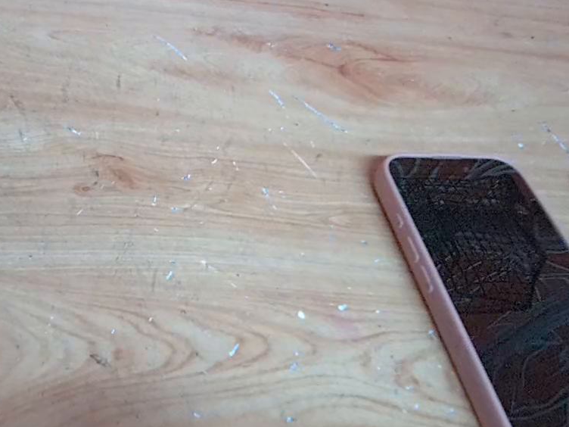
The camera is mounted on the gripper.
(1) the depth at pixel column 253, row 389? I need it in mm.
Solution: 182
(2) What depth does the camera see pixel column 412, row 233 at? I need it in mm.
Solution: 250
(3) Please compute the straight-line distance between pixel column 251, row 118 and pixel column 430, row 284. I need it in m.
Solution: 0.112
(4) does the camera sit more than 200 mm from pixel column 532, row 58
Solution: yes
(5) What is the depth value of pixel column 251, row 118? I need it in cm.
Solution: 27.6
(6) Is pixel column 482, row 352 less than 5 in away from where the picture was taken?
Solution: no
